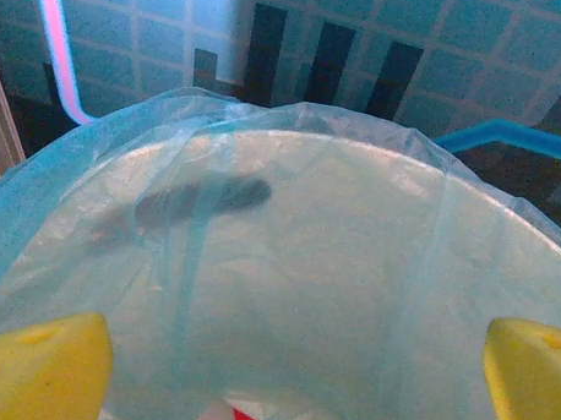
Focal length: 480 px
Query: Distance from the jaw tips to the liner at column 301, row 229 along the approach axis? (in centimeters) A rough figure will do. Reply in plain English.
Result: 14 cm ahead.
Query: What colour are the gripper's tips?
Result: The gripper's tips are yellow.
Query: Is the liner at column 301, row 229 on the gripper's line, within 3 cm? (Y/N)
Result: N
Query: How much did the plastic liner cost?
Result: Can't tell from the photo.
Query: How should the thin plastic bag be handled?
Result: Gently, so it doesn't tear.
